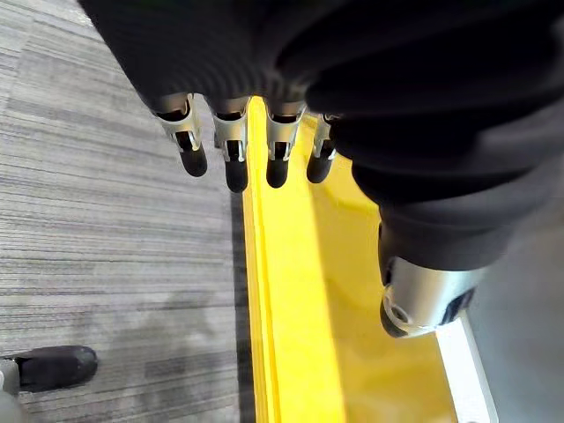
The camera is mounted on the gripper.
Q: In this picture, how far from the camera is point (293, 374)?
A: Around 42.4 centimetres
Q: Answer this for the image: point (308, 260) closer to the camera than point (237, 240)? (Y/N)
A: Y
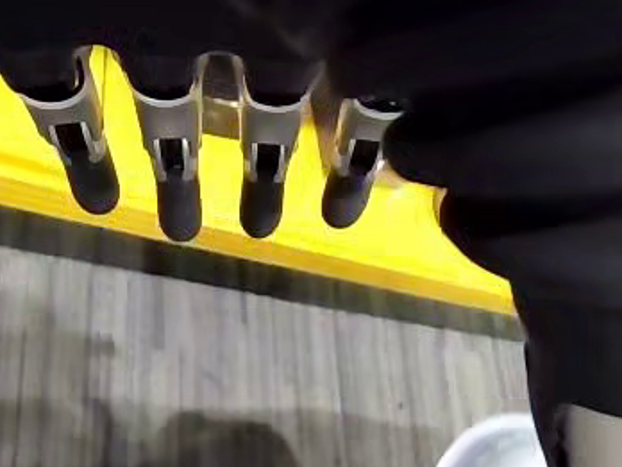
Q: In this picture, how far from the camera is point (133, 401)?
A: Around 58.4 centimetres
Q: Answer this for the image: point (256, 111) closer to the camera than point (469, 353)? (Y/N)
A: Y
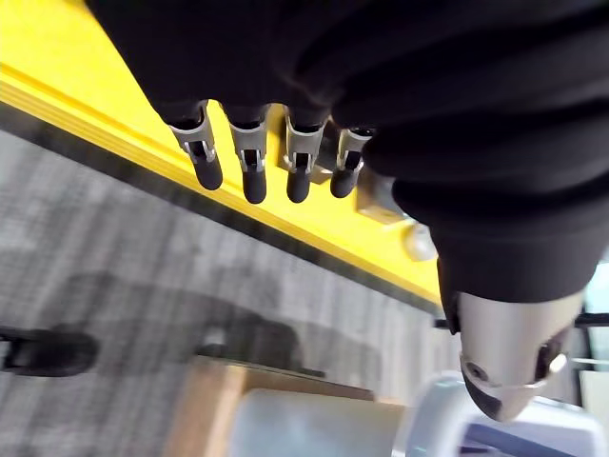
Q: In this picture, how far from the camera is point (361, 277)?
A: Around 87.3 centimetres
